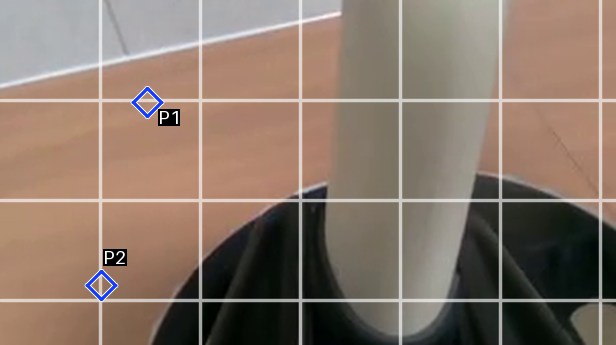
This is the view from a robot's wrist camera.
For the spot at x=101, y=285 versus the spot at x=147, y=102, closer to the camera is the spot at x=101, y=285.
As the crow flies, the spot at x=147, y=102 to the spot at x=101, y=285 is 20.2 centimeters.
